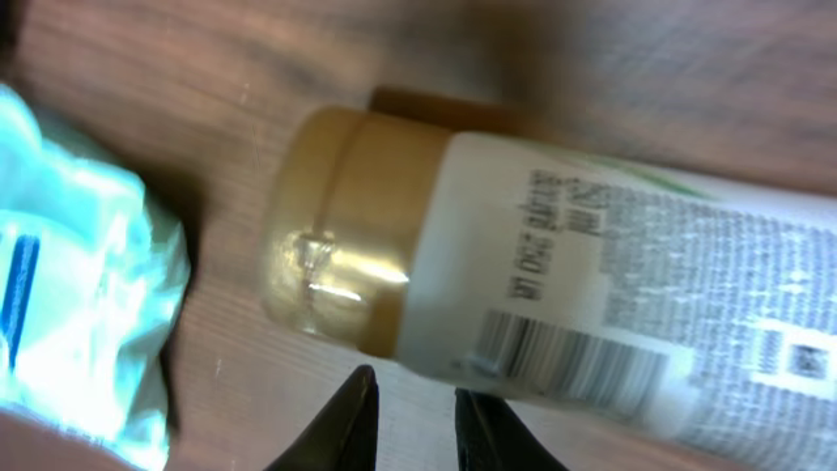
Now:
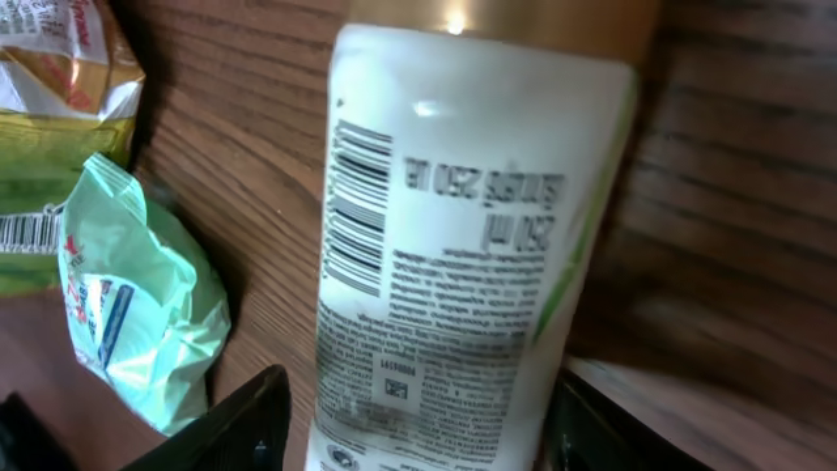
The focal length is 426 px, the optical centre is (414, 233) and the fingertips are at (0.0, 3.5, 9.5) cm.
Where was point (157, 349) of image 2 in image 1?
[92, 317]
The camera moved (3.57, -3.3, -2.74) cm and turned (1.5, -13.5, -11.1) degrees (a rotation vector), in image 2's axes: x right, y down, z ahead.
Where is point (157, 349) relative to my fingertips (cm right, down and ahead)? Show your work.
Same point in image 1: (92, 317)
Lens distortion: small
With the camera's turn undone = (92, 317) rotated by (-1.5, 13.5, 11.1) degrees = (218, 270)
Shift in y = 270 - 349 = -79 px
Pixels from centre = 270 - 233 = 37 px
Depth = (focal length * move down - pixels from centre * move ahead) / shift = (426 * (-3.3) - 37 * (-2.74)) / (-79) = (-1405.8 - (-101.38)) / (-79) = -1304.42 / (-79) = 16.5 cm
Right of the camera = (x - centre x) * depth / focal length = (157 - 414) * 16.5 / 426 = -10.0 cm
Down from the camera = (y - centre y) * depth / focal length = (349 - 233) * 16.5 / 426 = 4.5 cm
Offset = (right, down, depth) - fingertips = (-10.0, 4.5, 16.5) - (0.0, 3.5, 9.5) = (-10.0, 1.0, 7.0) cm
Between the fingers? no
